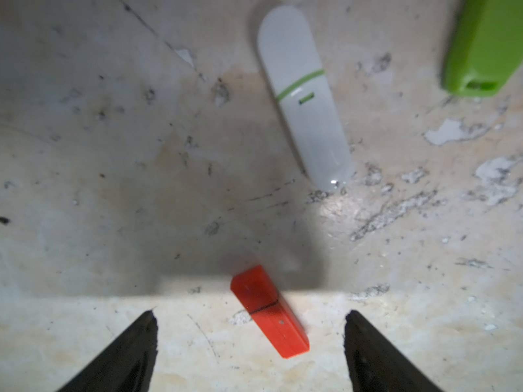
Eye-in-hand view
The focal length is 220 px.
[request] how much to nudge the hand left or right for the green flash drive @ <497, 27>
[reply] Right: 0.070 meters.
[request] From the wrist cam's point of view, where is the red flash drive @ <253, 287> relative to the gripper's aim, horizontally and vertically?
[reply] Left: 0.002 meters; up: 0.006 meters.
[request] What is the up/down distance the TCP must travel in the tool frame to align with the green flash drive @ <497, 27>?
[reply] Up: 0.100 meters.
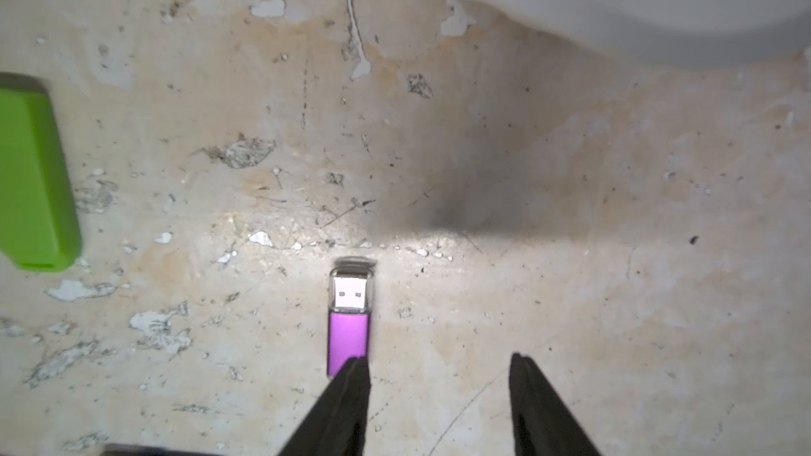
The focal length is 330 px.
[request] how much to nudge the hand left or right for the purple drive @ <352, 278>
[reply] Left: 0.030 meters.
[request] What is the up/down distance the TCP must travel in the tool frame to align with the purple drive @ <352, 278>?
[reply] Up: 0.003 meters.
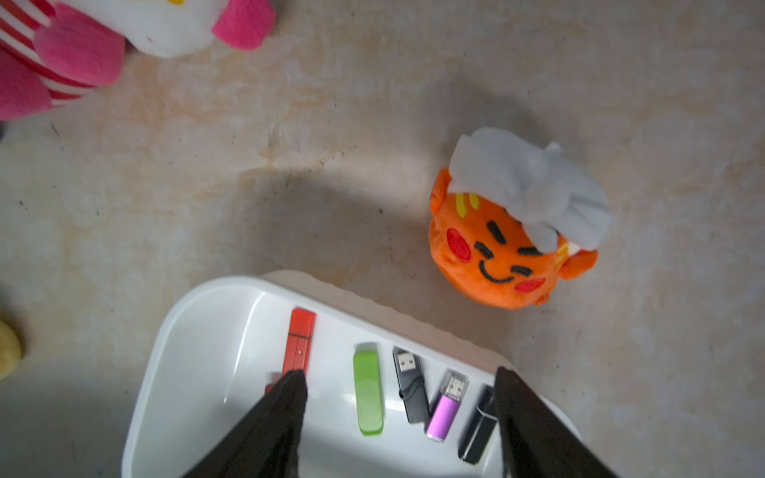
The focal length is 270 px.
[request] how much to nudge the hand left or right for the purple drive @ <444, 400>
[reply] Right: 0.041 meters.
[request] What is the up/down distance the TCP must travel in the tool frame to align with the purple drive @ <444, 400>?
[reply] Down: 0.108 meters.
